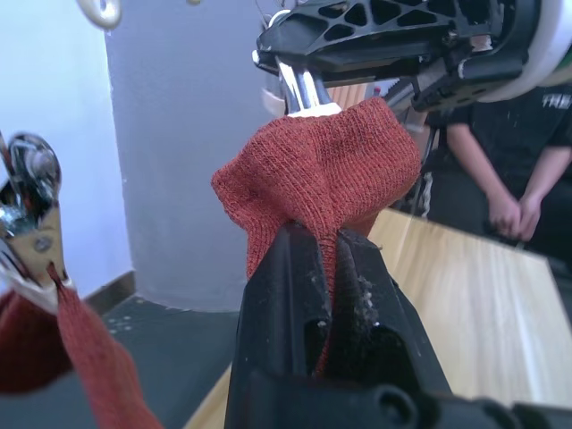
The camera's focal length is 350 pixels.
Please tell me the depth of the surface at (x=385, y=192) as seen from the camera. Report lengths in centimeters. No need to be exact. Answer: The surface at (x=385, y=192) sits about 10 centimeters away.
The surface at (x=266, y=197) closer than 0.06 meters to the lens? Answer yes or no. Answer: no
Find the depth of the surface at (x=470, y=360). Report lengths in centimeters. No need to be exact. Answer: The depth is 29 centimeters.
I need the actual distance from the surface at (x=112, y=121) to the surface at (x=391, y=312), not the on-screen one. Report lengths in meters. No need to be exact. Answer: ~1.03 meters
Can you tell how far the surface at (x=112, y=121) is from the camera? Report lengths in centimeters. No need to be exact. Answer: Looks like 93 centimeters.
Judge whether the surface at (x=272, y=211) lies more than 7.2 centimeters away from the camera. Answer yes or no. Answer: yes
